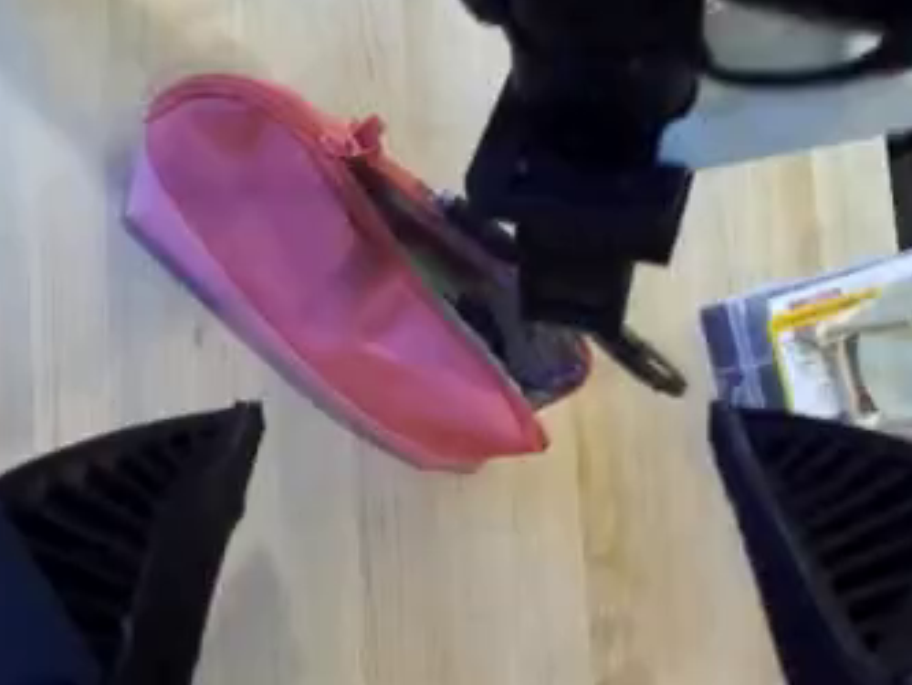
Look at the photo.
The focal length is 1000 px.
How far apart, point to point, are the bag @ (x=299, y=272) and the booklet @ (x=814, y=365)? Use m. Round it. approx 0.35 m
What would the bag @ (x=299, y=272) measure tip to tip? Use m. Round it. 0.23 m.
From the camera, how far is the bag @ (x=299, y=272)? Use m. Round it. 0.43 m from the camera.
